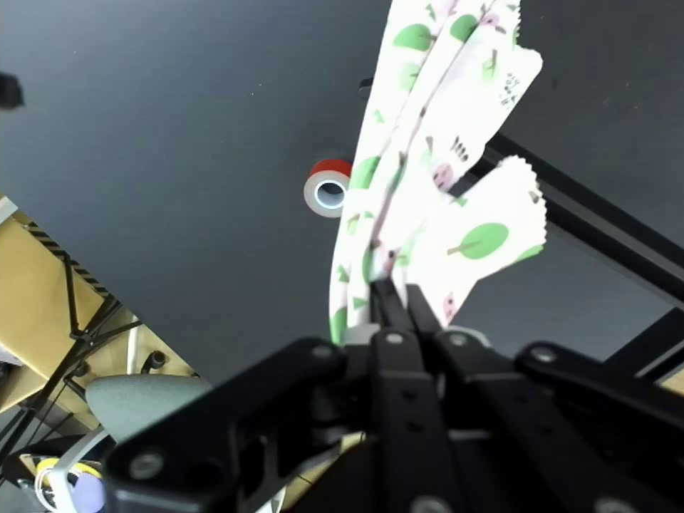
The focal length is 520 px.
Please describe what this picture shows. A black gripper holds a patterned white cloth above a dark surface on which a roll of tape rests, with a chair and other furnishings visible at the lower left.
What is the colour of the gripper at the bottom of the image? Black
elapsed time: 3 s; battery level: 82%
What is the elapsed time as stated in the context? The elapsed time is 3 s.
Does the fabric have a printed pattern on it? Yes, it does.
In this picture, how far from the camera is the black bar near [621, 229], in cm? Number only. 25.4
